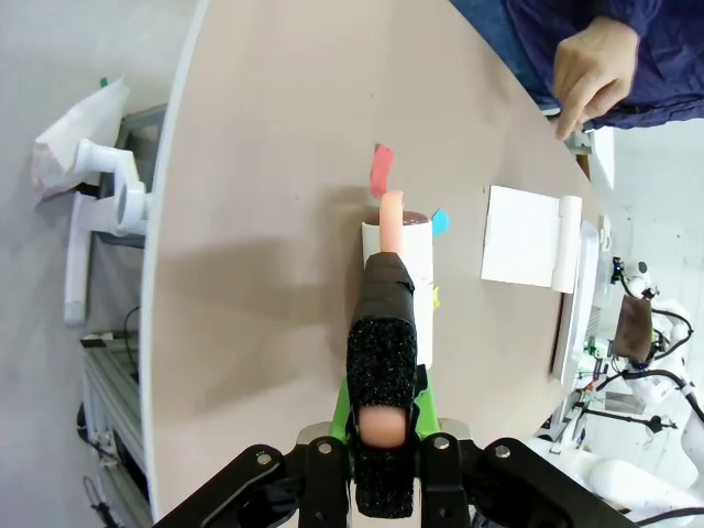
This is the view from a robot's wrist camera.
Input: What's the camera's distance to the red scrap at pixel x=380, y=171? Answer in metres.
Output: 0.272 m
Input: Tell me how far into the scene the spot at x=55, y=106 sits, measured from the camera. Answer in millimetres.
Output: 699 mm
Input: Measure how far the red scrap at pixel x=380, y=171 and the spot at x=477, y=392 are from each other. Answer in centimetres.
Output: 31.4 cm
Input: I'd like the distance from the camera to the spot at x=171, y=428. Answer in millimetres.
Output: 177 mm
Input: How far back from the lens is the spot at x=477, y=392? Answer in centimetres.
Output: 45.5 cm
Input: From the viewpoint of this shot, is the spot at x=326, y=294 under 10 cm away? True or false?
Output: false
